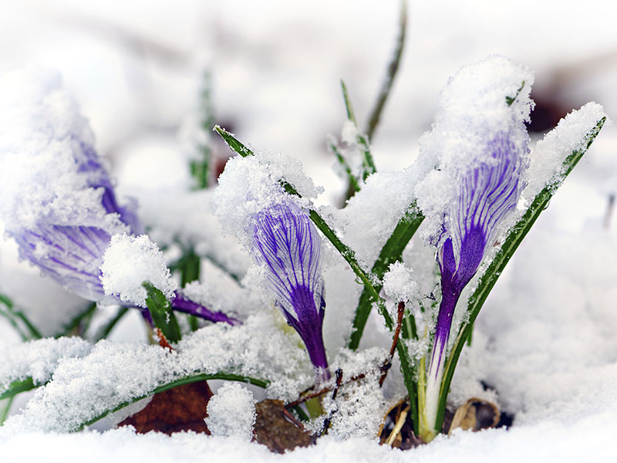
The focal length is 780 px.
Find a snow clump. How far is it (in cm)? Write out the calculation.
Pixel: (134, 269)
Edges: (105, 251), (173, 294)
Size in pixels = √((173 − 105)² + (294 − 251)²) = 80 px
Physical size ≈ 2.1 cm
Depth = focal length × physical size ÷ size in pixels = 780 × 2.1 ÷ 80 = 20.5 cm
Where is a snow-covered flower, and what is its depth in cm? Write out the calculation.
Pixel: (474, 183)
Edges: (425, 430), (499, 56)
Size in pixels = √((499 − 425)² + (430 − 56)²) = 381 px
Physical size ≈ 9.6 cm
Depth = focal length × physical size ÷ size in pixels = 780 × 9.6 ÷ 381 = 19.7 cm
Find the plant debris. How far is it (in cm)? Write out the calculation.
Pixel: (174, 410)
Edges: (119, 427), (211, 396)
Size in pixels = √((211 − 119)² + (427 − 396)²) = 97 px
Physical size ≈ 3.0 cm
Depth = focal length × physical size ÷ size in pixels = 780 × 3.0 ÷ 97 = 24.1 cm
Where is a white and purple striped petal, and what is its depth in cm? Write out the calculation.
Pixel: (295, 272)
Edges: (276, 204), (324, 377)
Size in pixels = √((324 − 276)² + (377 − 204)²) = 180 px
Physical size ≈ 4.9 cm
Depth = focal length × physical size ÷ size in pixels = 780 × 4.9 ÷ 180 = 21.2 cm
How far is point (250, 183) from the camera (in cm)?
20.2
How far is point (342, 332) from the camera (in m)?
0.244
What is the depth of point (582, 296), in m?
0.299
